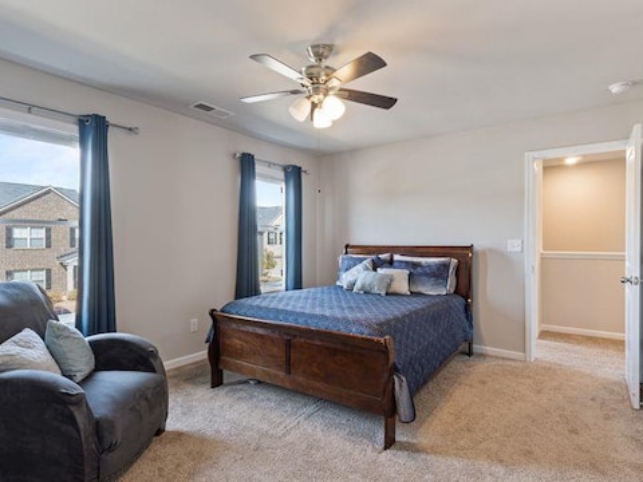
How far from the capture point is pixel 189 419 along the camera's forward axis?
2.62 m

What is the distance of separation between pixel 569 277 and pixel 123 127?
17.6ft

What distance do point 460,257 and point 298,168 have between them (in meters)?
2.25

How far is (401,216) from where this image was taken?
475 cm

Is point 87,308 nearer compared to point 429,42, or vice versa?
point 429,42

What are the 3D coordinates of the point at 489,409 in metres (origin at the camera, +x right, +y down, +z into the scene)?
(1.22, 1.22, 2.80)

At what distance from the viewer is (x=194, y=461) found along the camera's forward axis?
2.15 m

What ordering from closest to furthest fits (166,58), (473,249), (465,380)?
(166,58) < (465,380) < (473,249)

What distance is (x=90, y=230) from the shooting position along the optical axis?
9.75 ft

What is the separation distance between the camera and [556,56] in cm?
260

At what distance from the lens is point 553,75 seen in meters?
2.89

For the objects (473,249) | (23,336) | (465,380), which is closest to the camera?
(23,336)

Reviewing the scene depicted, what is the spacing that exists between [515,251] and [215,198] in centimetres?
317

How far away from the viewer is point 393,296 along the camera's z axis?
12.1 ft

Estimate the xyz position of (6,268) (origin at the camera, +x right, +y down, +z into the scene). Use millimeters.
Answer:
(-2224, 195, 2718)

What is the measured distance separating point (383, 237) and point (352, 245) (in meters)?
0.42

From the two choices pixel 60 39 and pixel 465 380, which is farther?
pixel 465 380

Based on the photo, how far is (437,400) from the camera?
294 centimetres

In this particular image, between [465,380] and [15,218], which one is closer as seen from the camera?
[15,218]

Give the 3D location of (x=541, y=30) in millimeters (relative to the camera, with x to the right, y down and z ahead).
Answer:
(1287, -1230, 2258)

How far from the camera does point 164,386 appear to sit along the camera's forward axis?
237 cm

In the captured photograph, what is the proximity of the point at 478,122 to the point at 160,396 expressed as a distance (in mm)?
3779

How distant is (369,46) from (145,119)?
84.1 inches
